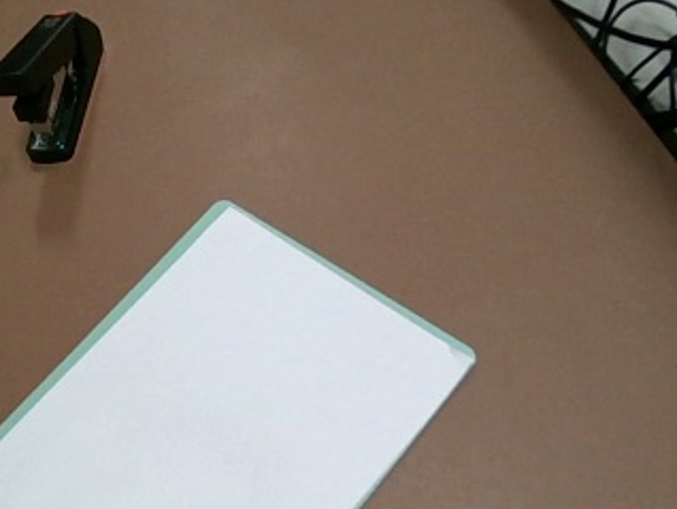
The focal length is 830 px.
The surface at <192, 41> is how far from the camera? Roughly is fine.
71 cm
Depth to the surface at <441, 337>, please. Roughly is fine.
53 cm
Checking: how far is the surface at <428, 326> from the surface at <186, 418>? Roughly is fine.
16 cm
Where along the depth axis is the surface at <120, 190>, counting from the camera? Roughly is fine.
63 cm
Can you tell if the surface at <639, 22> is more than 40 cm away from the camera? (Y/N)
Y
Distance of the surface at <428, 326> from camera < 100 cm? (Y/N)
Y
